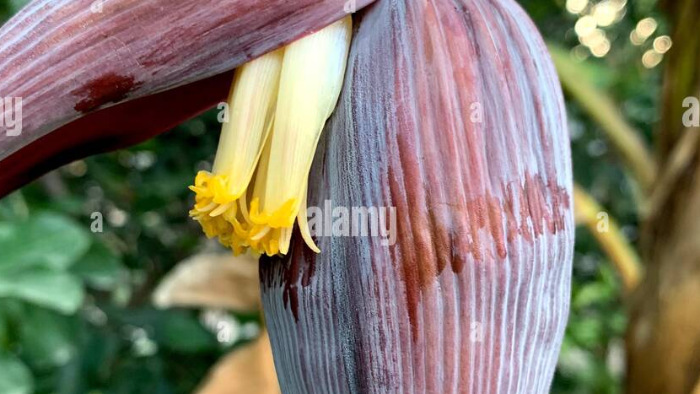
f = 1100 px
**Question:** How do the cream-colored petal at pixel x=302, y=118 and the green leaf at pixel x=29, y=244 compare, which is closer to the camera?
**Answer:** the cream-colored petal

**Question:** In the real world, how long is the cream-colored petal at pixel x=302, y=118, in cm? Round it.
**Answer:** 6 cm

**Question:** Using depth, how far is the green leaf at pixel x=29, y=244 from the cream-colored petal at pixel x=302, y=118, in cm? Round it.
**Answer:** 39 cm

